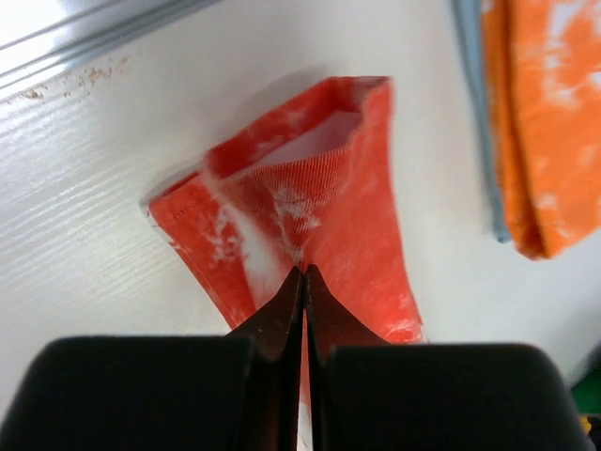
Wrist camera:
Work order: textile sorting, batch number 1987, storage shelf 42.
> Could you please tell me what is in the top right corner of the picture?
Folded orange patterned fabric
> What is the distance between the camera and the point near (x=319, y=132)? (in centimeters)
21.6
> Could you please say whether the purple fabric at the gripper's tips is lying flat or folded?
It's red, not purple, and it's folded.
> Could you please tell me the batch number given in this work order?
The batch number is 1987.
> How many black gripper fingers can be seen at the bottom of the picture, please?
There are two black gripper fingers.
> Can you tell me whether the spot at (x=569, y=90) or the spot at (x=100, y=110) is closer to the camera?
spot at (x=100, y=110)
